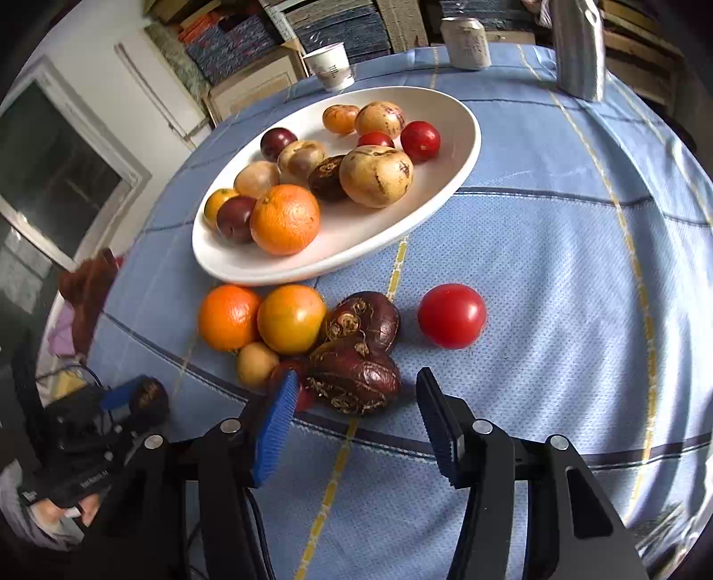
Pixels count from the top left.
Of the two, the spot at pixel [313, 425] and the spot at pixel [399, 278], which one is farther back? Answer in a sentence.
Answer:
My answer is the spot at pixel [399, 278].
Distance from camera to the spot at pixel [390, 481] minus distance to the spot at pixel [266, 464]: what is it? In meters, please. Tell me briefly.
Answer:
0.041 m more distance.
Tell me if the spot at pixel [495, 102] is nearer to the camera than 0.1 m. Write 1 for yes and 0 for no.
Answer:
0
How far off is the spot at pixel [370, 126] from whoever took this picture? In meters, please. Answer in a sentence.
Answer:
The spot at pixel [370, 126] sits about 0.197 m away.
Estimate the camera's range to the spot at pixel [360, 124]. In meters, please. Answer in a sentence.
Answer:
I'd say 0.202 m.
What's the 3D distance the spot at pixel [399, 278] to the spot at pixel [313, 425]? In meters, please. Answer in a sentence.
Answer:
My estimate is 0.096 m.
